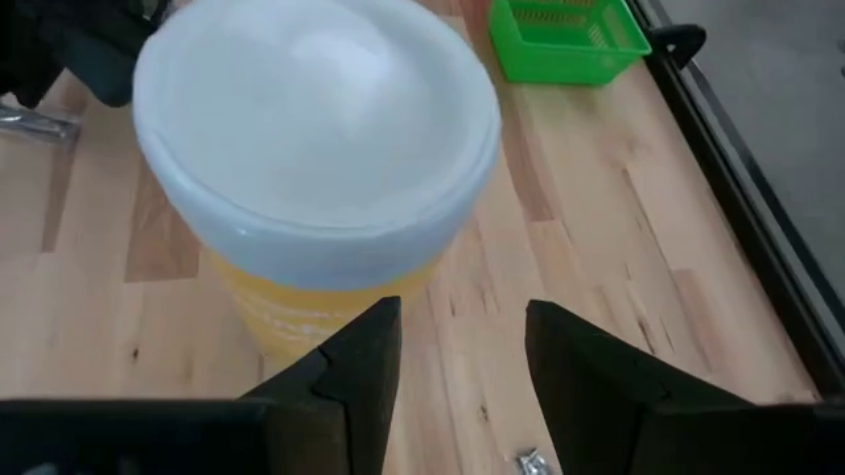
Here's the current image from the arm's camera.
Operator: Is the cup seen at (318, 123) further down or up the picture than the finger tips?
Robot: Up
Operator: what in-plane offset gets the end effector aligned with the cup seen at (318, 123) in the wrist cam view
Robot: 0.040 meters to the left; 0.044 meters up
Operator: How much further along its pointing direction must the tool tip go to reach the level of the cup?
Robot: About 0.028 meters
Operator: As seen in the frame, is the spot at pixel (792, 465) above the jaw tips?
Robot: No
